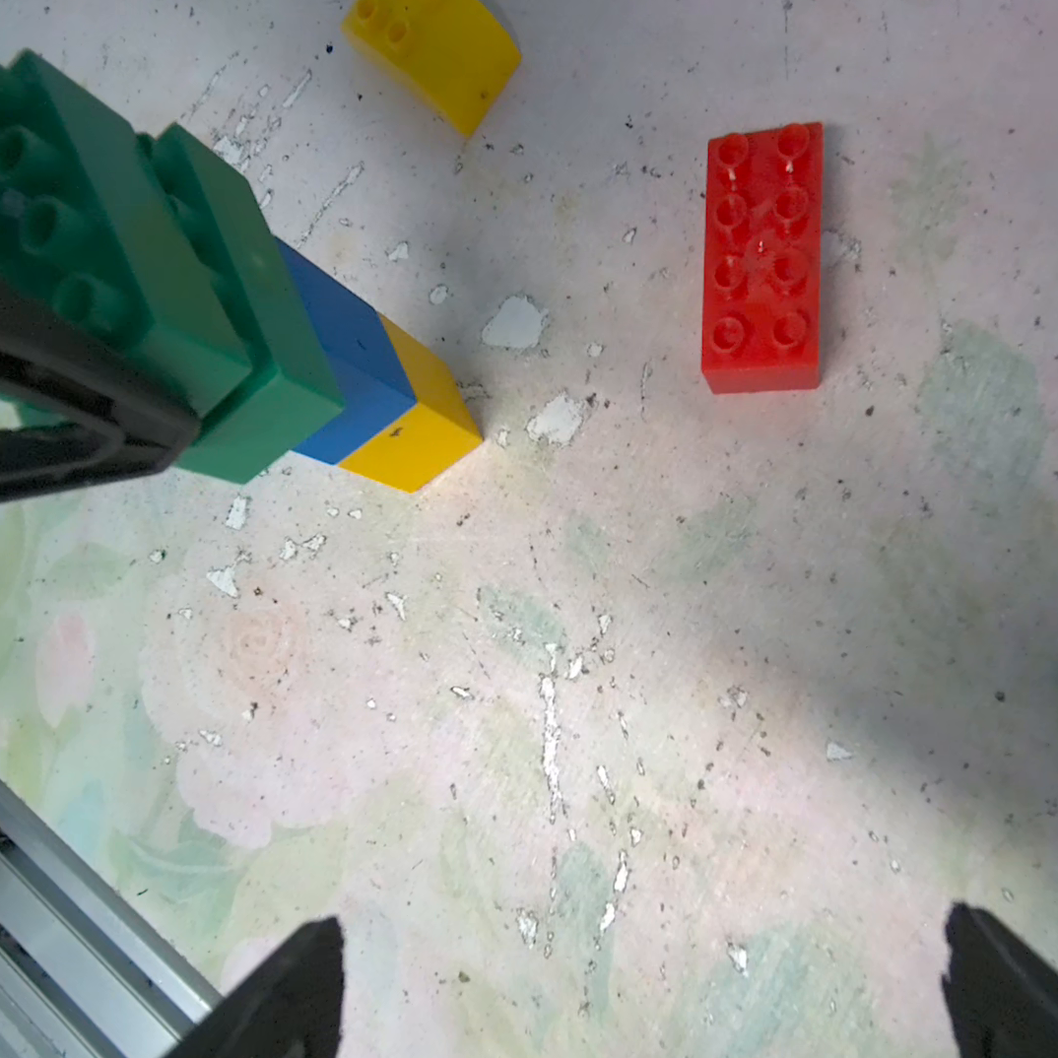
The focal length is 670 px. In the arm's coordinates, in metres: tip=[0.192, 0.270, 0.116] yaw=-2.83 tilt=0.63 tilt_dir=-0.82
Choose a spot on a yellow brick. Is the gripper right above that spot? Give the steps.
Yellow brick: at (426, 32)
Spot straight below the gripper: (737, 786)
Offset right in the image ~ -0.094 m
Offset up in the image ~ 0.221 m
Image right, in the arm's axes = (cos(yaw), sin(yaw)) = (cos(-2.83), sin(-2.83)) = (-0.952, -0.307)
Image up, in the arm's axes = (-sin(yaw), cos(yaw)) = (0.307, -0.952)
Move = offset right * image right + offset up * image up = -0.094 * (-0.952, -0.307) + 0.221 * (0.307, -0.952) = (0.157, -0.182) m
Target = tip + move = (0.192, 0.270) + (0.157, -0.182) = (0.349, 0.088) m
Length of the move = sqrt(0.157**2 + (-0.182)**2) = 0.240 m
Lined up (within 0.02 m)? 0.240 >= 0.02, so no
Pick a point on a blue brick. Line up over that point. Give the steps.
Blue brick: at (360, 352)
Spot straight below the gripper: (737, 786)
Offset right in the image ~ -0.085 m
Offset up in the image ~ 0.106 m
Image right, in the arm's axes = (cos(yaw), sin(yaw)) = (cos(-2.83), sin(-2.83)) = (-0.952, -0.307)
Image up, in the arm's axes = (-sin(yaw), cos(yaw)) = (0.307, -0.952)
Move = offset right * image right + offset up * image up = -0.085 * (-0.952, -0.307) + 0.106 * (0.307, -0.952) = (0.113, -0.075) m
Target = tip + move = (0.192, 0.270) + (0.113, -0.075) = (0.305, 0.195) m
Length of the move = sqrt(0.113**2 + (-0.075)**2) = 0.136 m
Already lined up (within 0.02 m)? 0.136 >= 0.02, so no
